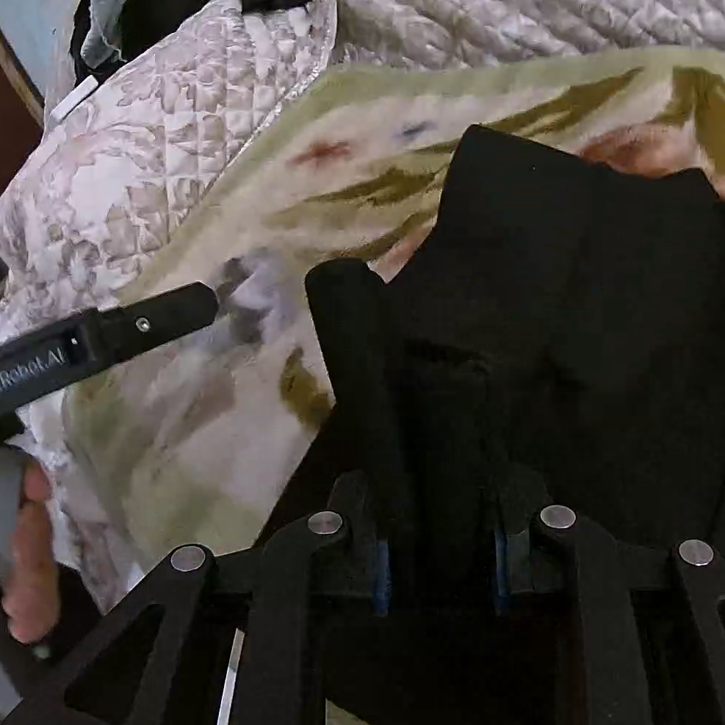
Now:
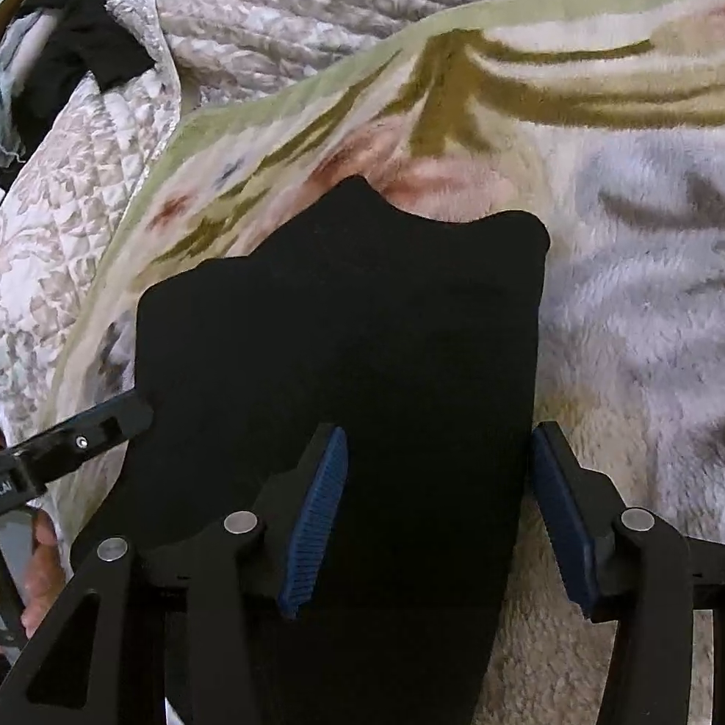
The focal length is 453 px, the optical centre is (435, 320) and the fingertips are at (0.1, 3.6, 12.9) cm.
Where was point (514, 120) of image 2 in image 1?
out of view
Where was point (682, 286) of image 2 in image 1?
out of view
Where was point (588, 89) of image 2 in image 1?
out of view
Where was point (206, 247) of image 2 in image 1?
[401, 199]
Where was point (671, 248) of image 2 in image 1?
out of view
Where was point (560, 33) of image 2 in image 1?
out of view
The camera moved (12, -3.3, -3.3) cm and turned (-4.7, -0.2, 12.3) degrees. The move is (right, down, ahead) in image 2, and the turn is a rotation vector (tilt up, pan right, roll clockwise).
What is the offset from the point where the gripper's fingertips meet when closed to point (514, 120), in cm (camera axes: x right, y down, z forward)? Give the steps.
Same point in image 1: out of view, so can't triangulate
Depth ≈ 18.5 cm
Right of the camera ≈ 3.5 cm
Down from the camera ≈ -8.9 cm
Offset = (right, down, depth) - fingertips = (3.5, -8.9, 18.5) - (0.1, 3.6, 12.9) = (3.4, -12.5, 5.6) cm
Between the fingers? no
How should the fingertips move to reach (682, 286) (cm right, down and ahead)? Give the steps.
Same point in image 1: out of view, so can't triangulate
Depth ≈ 11.0 cm
Right of the camera ≈ 6.7 cm
Down from the camera ≈ -0.9 cm
Offset = (right, down, depth) - fingertips = (6.7, -0.9, 11.0) - (0.1, 3.6, 12.9) = (6.6, -4.5, -1.9) cm
Between the fingers? no
